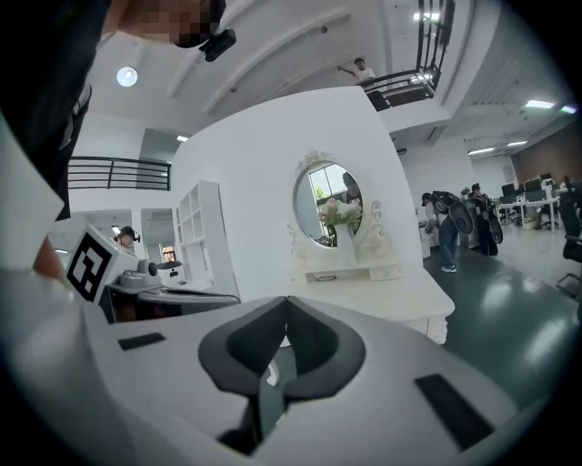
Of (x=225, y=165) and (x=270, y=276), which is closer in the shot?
(x=270, y=276)

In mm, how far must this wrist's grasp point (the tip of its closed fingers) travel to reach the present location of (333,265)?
740

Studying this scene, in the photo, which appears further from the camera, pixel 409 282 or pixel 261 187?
pixel 261 187

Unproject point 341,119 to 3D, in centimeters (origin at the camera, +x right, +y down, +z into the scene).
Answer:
(32.1, -70.4, 69.9)

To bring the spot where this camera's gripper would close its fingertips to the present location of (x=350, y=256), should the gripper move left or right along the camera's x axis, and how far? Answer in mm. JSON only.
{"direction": "right", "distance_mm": 329}

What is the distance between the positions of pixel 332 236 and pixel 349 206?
0.838ft

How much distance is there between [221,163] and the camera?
133.4cm

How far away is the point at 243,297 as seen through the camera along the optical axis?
51.49 inches

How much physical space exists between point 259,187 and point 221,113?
452.1cm

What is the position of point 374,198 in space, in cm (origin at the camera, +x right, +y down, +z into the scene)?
(45.9, -17.6, 67.7)

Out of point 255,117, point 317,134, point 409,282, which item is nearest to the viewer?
point 409,282

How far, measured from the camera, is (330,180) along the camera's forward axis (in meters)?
0.801

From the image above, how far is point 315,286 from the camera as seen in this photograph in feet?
2.543

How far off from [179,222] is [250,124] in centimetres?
161.6

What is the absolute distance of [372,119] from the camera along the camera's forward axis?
24.33 inches

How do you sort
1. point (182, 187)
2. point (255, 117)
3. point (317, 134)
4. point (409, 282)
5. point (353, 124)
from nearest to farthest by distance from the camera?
point (409, 282) → point (353, 124) → point (317, 134) → point (255, 117) → point (182, 187)

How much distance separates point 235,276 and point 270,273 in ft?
1.615

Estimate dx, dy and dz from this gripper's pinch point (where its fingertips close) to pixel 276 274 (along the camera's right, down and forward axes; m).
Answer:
(-0.105, 0.299, 0.970)

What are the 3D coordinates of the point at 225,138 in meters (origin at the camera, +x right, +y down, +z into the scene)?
(-0.739, -1.038, 1.290)

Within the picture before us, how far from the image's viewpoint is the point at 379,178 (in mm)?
651

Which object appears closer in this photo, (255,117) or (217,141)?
(255,117)

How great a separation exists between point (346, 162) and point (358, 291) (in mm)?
706

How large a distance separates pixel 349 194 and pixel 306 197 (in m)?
0.284

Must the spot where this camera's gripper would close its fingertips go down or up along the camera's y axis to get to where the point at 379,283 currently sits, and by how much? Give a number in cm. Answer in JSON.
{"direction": "down", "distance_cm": 20.5}

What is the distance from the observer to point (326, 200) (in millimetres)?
838

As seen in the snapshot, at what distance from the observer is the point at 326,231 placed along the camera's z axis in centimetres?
86.9

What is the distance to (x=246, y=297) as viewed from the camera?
50.54 inches
